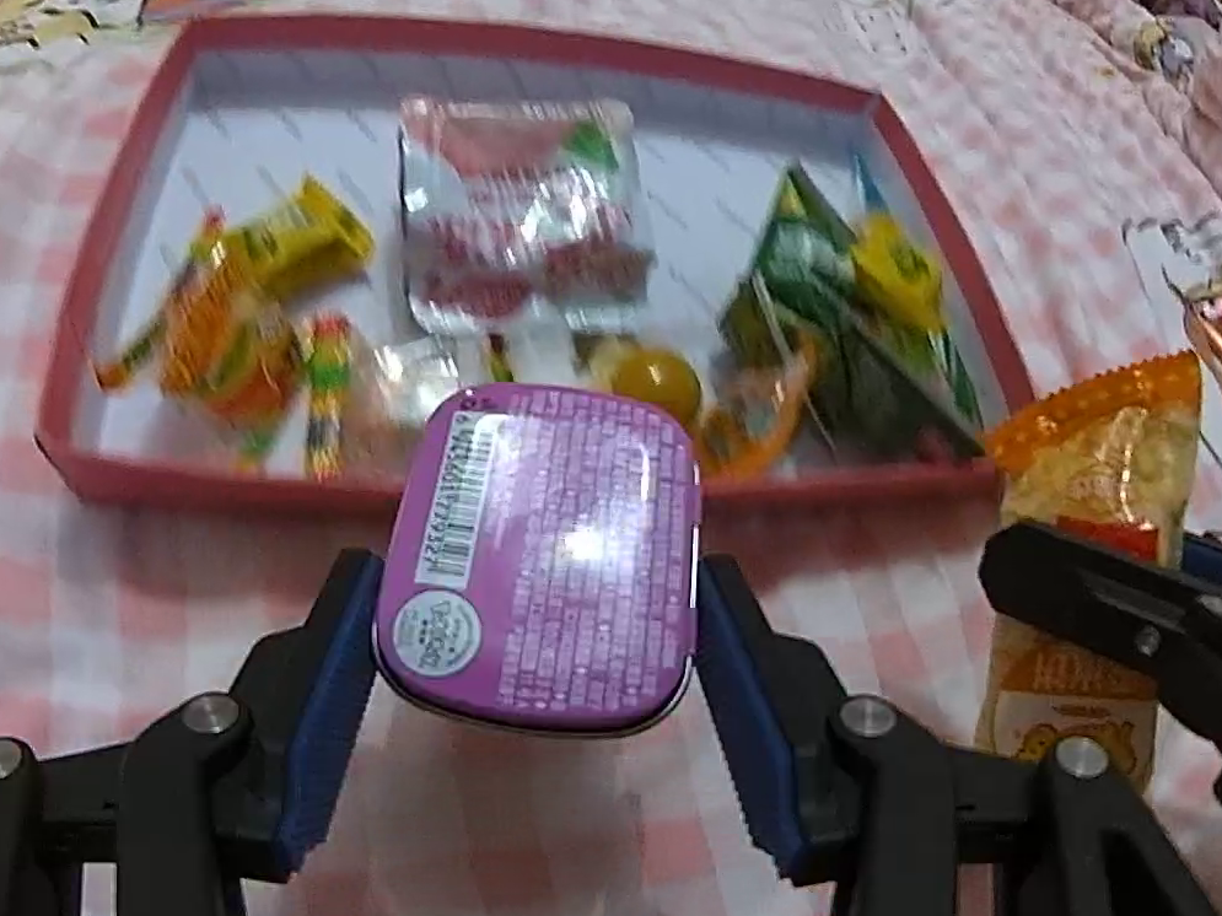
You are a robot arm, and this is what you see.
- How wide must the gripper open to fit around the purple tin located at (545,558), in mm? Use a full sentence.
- Width-wise, the purple tin located at (545,558) comes in at 47 millimetres.
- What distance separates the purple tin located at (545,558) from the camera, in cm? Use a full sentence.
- The camera sees the purple tin located at (545,558) at a depth of 11.0 centimetres.
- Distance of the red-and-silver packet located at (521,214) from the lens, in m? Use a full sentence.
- Seen from the camera, the red-and-silver packet located at (521,214) lies at a depth of 0.201 metres.
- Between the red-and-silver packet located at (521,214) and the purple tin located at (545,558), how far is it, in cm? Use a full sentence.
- The direct distance between the purple tin located at (545,558) and the red-and-silver packet located at (521,214) works out to 11.6 centimetres.
